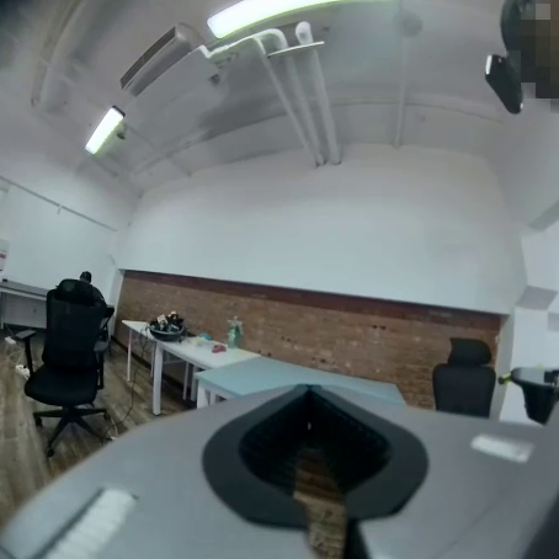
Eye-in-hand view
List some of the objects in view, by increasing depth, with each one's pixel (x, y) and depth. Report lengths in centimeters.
1. black office chair: [462, 386], 81.3 cm
2. white desk: [259, 374], 118.6 cm
3. white desk: [196, 357], 122.9 cm
4. black basket: [176, 335], 146.2 cm
5. white desk: [139, 328], 160.6 cm
6. green bottle: [235, 325], 171.0 cm

